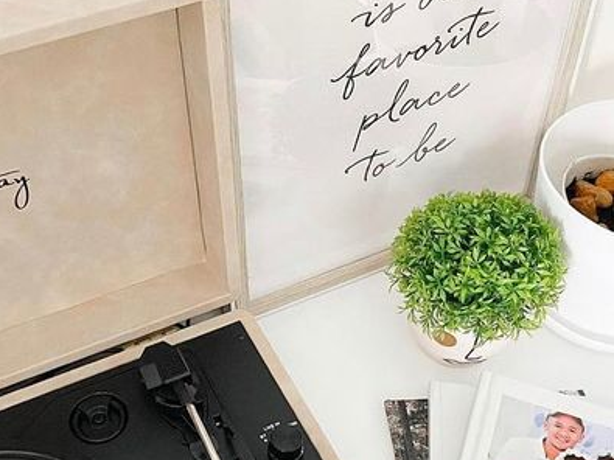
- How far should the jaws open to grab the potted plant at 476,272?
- 115 mm
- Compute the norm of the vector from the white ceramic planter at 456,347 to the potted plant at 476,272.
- 73 mm
